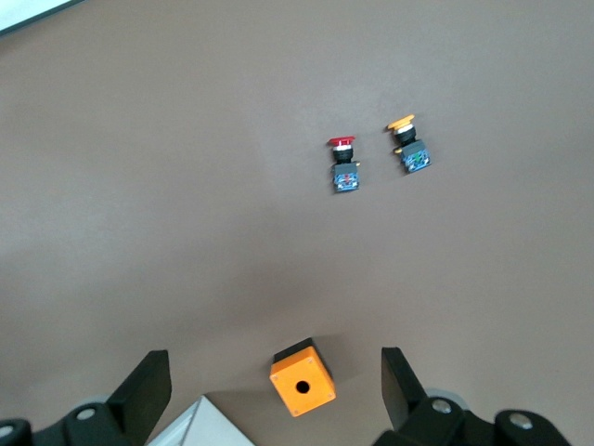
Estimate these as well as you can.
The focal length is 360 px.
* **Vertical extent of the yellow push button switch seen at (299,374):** 6.3 centimetres.
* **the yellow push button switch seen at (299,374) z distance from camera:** 52.9 centimetres.
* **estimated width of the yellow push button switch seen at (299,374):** 7.9 centimetres.
